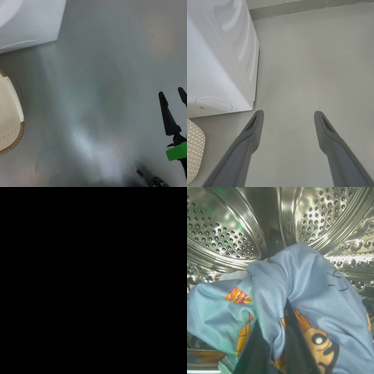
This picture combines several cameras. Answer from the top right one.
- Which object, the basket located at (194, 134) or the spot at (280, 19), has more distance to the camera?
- It's the spot at (280, 19).
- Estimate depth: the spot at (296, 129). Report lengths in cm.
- Depth: 39 centimeters.
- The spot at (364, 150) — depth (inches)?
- 13 inches or so.
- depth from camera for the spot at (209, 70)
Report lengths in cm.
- It's about 29 centimeters away.
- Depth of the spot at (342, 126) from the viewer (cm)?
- About 37 centimeters from the camera.
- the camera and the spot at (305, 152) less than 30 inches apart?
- Yes.
